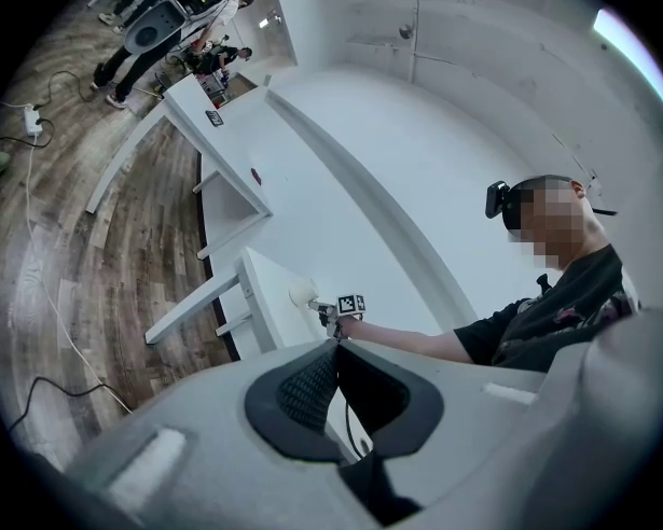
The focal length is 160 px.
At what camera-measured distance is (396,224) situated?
3.324 ft

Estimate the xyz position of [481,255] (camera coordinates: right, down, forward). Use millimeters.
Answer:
(855, -47, 736)

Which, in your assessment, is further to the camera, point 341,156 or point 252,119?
point 252,119

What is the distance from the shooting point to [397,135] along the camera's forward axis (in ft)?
3.431

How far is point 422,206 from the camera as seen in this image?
0.862 m

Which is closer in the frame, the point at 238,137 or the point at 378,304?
the point at 378,304

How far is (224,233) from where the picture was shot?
3.877 feet

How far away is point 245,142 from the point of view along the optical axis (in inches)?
58.97

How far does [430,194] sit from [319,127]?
1118 millimetres

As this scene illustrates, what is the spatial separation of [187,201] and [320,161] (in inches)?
53.38

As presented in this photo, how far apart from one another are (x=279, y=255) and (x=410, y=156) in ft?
3.830

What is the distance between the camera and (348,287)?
95.6 cm

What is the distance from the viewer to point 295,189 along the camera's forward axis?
1.210 m

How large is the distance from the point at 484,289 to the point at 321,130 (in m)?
1.690

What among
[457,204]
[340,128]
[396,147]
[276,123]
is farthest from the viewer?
[276,123]

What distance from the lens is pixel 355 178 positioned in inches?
45.41

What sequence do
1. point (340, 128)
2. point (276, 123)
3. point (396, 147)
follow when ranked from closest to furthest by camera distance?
point (396, 147), point (340, 128), point (276, 123)

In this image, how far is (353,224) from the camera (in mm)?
1059

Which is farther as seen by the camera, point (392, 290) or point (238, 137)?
point (238, 137)

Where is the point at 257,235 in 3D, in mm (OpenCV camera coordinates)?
(-557, -220, 1152)

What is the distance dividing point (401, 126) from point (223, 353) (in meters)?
2.215

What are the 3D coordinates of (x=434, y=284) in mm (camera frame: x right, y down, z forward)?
(611, 121, 868)

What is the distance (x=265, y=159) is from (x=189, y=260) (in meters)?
1.136
